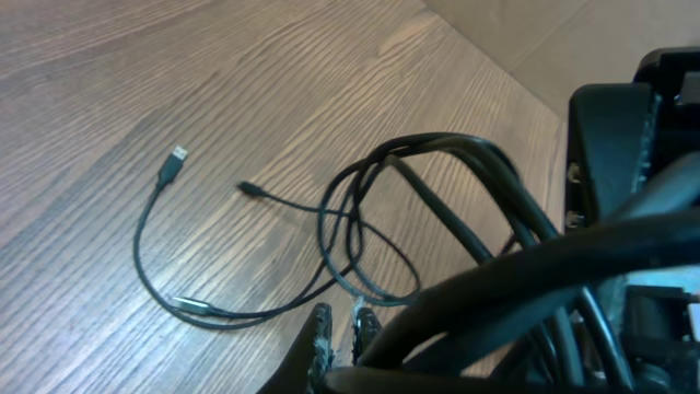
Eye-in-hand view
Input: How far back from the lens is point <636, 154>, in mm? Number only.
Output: 93
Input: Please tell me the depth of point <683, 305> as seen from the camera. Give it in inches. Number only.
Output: 11.7
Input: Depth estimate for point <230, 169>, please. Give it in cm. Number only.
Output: 37.3
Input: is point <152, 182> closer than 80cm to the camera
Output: yes
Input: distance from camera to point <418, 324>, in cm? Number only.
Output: 6.8
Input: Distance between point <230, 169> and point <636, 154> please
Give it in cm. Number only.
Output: 34.6
